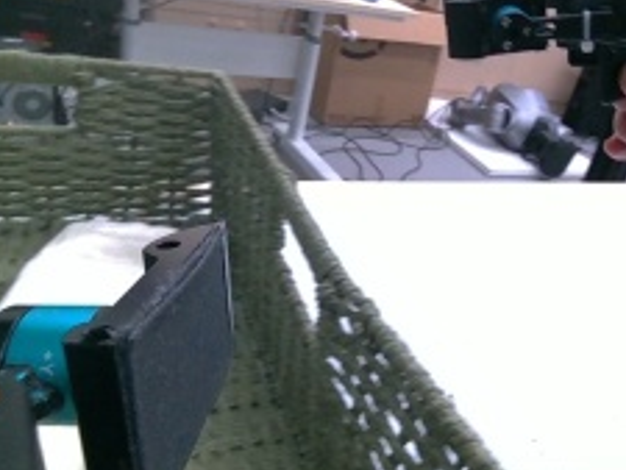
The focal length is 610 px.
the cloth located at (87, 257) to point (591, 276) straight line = 40.2 cm
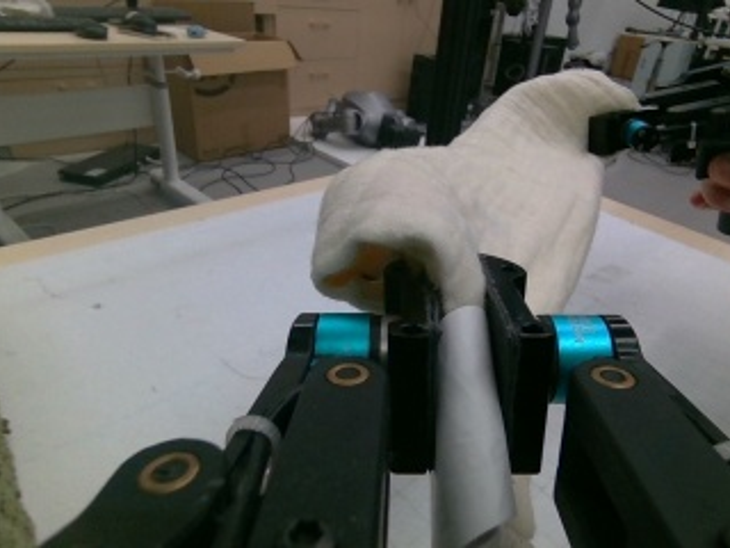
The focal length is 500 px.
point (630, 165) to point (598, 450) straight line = 340.1 cm
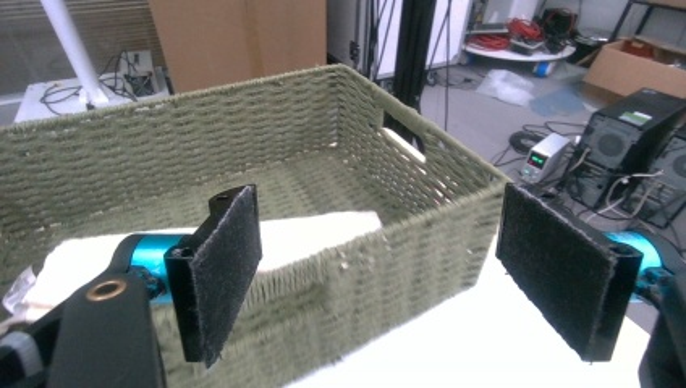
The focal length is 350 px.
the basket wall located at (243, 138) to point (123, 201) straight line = 14.6 cm
